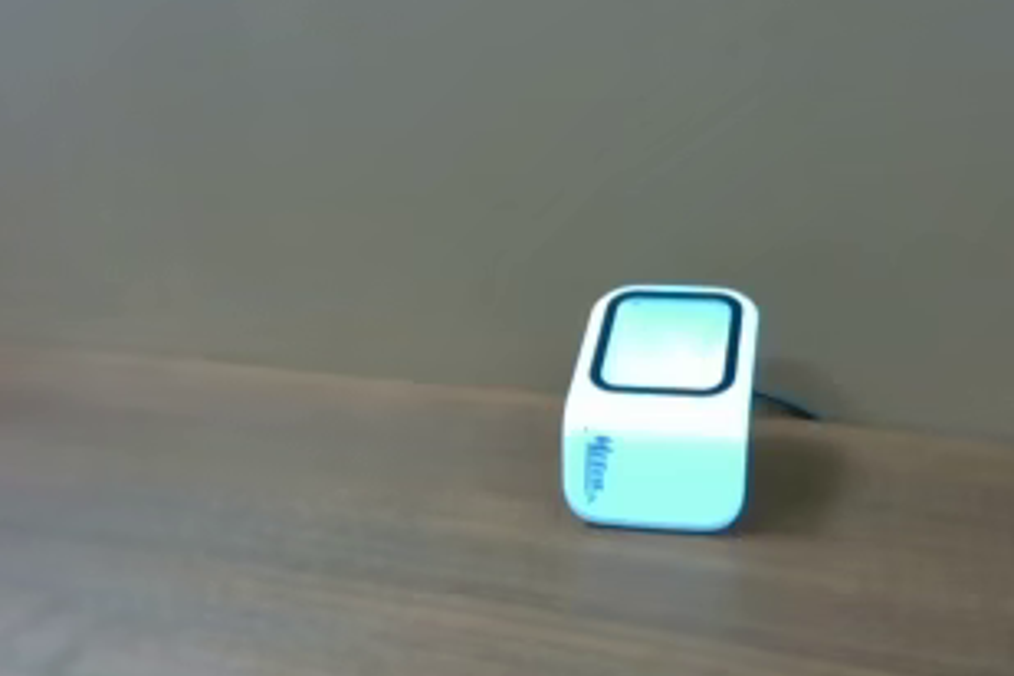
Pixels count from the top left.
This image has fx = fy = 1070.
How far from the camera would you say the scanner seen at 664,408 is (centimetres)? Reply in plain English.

The distance from the camera to the scanner seen at 664,408 is 51.2 cm.

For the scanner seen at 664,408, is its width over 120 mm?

No.

